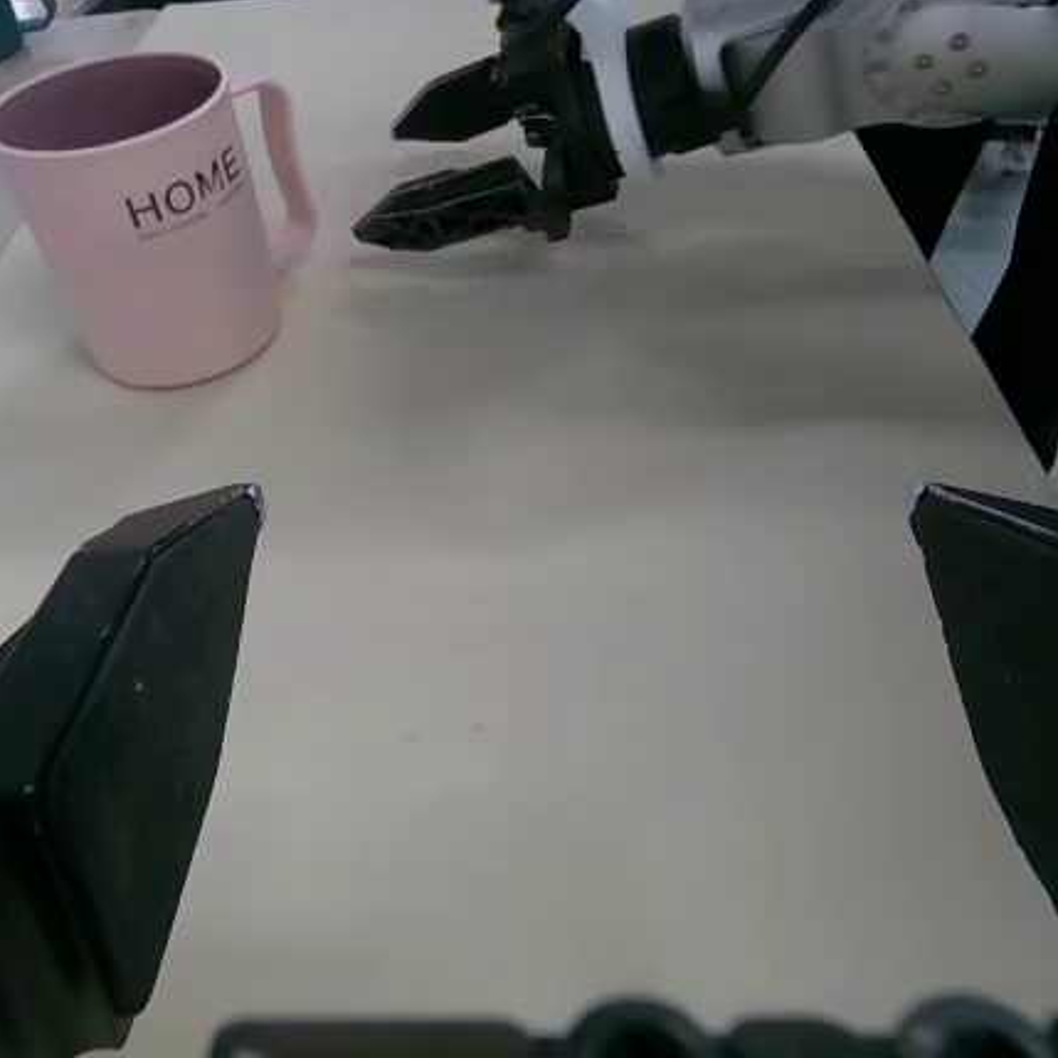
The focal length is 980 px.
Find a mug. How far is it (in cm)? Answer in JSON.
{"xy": [166, 220], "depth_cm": 31.5}
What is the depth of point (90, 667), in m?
0.065
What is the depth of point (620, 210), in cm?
42.1
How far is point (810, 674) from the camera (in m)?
0.253
